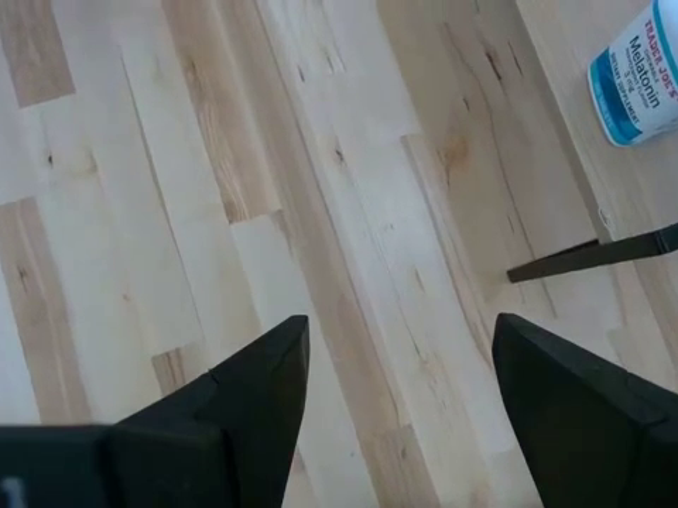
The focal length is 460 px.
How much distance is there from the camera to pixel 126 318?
0.359 meters

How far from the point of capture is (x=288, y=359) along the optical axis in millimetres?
83

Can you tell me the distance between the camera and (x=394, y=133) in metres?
0.382

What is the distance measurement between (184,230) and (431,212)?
19.9cm

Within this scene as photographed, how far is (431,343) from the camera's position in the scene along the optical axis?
1.178 feet

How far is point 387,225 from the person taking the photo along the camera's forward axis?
14.63 inches

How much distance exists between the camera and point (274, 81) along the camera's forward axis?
1.270ft

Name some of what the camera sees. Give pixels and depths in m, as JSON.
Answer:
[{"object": "white labelled bottle", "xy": [674, 71], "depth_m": 0.179}]

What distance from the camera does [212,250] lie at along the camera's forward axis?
36.7 centimetres

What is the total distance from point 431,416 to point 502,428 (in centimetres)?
5.6

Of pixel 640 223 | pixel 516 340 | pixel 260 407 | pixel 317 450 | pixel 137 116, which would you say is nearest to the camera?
pixel 260 407

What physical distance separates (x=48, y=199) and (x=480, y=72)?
1.219ft

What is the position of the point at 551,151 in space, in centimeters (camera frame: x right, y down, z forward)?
(18.1, -8.7, 38.2)

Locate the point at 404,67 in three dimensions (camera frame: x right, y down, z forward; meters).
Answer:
(0.056, -0.160, 0.390)

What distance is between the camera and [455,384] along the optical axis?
13.97 inches

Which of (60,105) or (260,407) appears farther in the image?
(60,105)

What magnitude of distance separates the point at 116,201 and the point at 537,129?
0.353 meters

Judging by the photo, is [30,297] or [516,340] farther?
[30,297]
